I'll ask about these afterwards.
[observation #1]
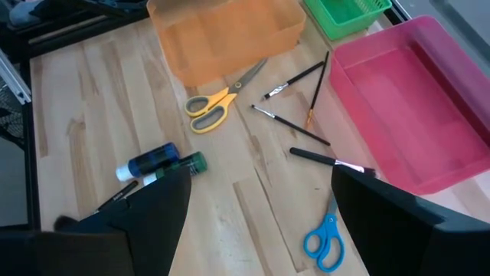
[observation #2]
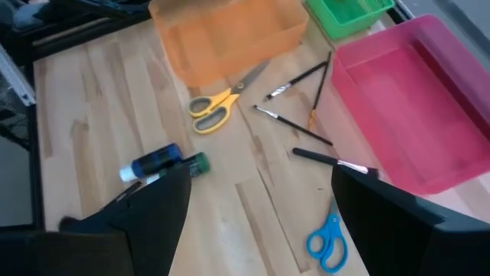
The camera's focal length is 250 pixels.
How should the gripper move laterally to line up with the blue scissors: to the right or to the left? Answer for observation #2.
right

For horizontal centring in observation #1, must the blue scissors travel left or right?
left

